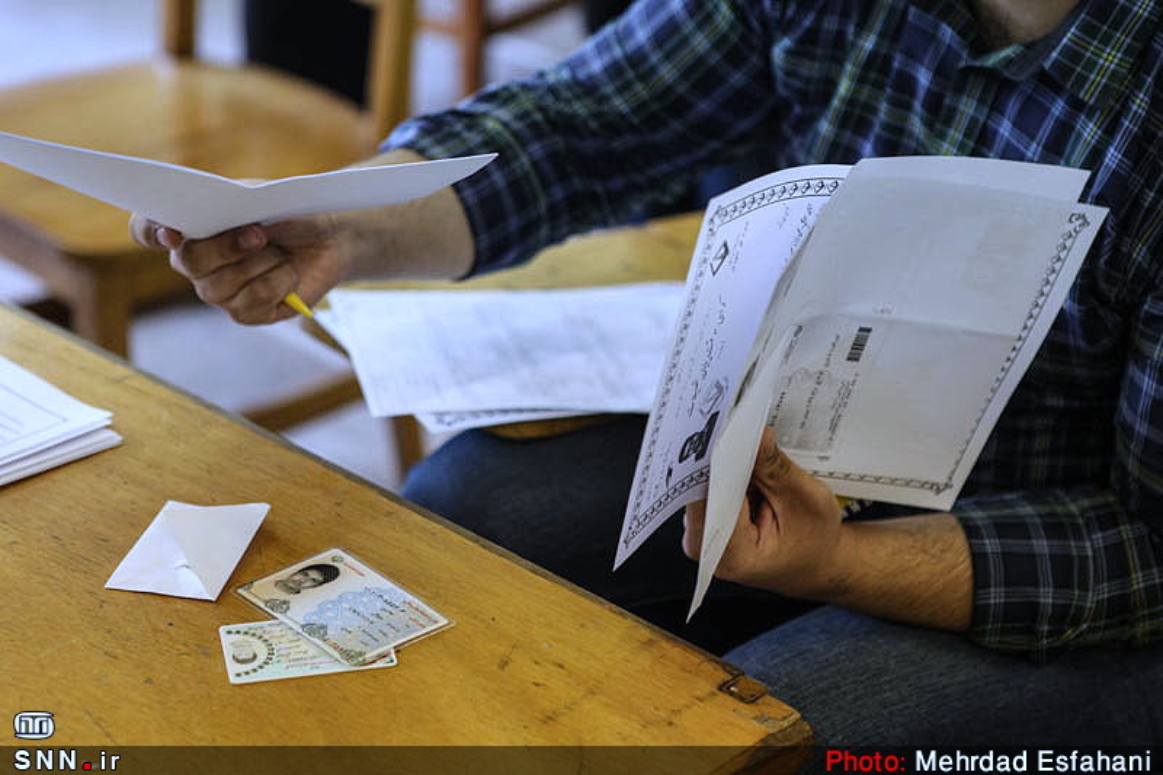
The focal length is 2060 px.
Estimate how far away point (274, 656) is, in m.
0.943
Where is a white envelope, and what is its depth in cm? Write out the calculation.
Pixel: (189, 550)
Endpoints: (106, 588), (269, 508)
Span in the image = √((269 − 106)² + (588 − 508)²) = 182 px
True span ≈ 8.8 cm
Depth = focal length × true span ÷ span in the image = 2060 × 8.8 ÷ 182 = 99.6 cm
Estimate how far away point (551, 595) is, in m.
1.002
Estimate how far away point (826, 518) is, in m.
1.134
